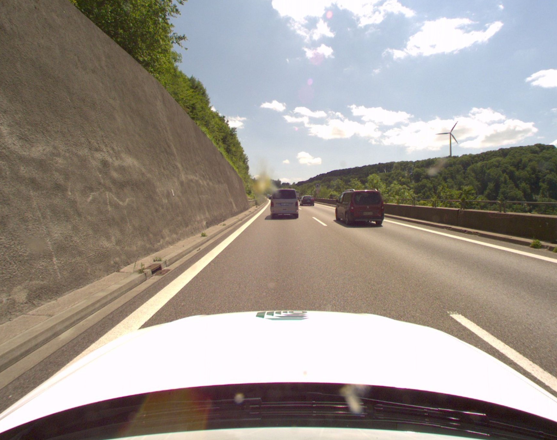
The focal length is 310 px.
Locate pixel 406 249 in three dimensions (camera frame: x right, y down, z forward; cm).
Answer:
(355, 78, 887)

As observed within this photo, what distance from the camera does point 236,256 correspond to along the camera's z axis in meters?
7.88

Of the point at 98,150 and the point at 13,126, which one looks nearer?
the point at 13,126

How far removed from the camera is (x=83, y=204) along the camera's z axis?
5.44 metres

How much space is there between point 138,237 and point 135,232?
4.7 inches

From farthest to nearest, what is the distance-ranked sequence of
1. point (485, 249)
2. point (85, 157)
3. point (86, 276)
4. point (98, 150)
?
point (485, 249) → point (98, 150) → point (85, 157) → point (86, 276)

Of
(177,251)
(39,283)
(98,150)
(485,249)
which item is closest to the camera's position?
(39,283)

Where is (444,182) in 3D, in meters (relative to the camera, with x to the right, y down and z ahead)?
(15.03, -3.40, 28.26)

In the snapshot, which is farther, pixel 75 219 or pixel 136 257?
pixel 136 257

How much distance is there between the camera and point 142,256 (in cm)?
700

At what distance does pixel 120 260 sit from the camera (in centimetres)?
618

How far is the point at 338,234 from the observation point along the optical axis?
12066 mm

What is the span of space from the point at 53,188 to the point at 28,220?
28.9 inches

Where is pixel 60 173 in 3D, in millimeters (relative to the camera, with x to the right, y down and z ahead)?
(-3562, -750, 5055)

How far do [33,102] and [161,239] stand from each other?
425cm

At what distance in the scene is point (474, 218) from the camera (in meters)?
12.6

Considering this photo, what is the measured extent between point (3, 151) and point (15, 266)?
152cm

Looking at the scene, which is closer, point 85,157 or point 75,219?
point 75,219

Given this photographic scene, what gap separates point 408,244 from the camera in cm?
971

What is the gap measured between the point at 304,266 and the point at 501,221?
8.56 metres

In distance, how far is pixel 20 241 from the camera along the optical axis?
4033 millimetres

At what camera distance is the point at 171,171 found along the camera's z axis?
1053 cm

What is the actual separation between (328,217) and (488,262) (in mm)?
14646
